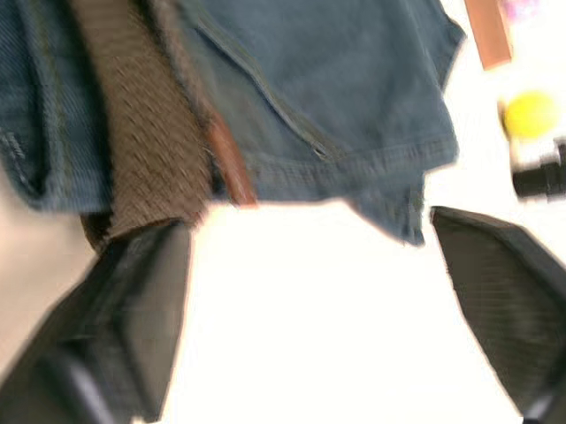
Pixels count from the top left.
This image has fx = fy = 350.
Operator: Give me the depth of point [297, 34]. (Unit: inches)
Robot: About 8.0 inches.
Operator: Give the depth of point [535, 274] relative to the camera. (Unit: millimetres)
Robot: About 61 millimetres.
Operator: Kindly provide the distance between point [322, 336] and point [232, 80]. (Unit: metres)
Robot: About 0.140 metres.
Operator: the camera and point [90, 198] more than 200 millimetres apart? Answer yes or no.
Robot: No.
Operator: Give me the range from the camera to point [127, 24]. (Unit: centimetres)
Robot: About 11.1 centimetres.
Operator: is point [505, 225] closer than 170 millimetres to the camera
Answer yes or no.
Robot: Yes.
